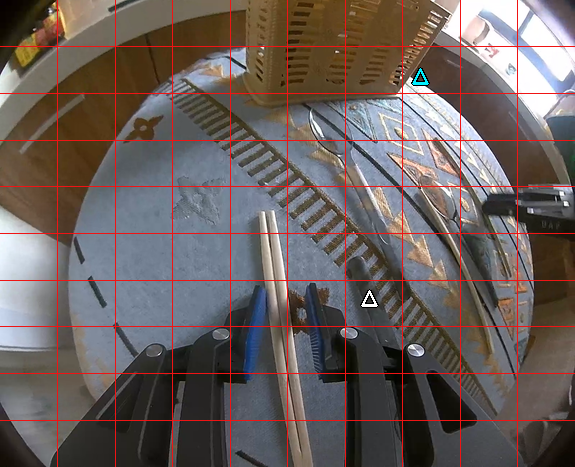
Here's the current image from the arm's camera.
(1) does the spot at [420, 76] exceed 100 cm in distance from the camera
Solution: No.
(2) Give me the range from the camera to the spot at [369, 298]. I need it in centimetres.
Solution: 14 cm.
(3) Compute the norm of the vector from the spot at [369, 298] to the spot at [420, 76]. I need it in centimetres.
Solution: 69 cm.
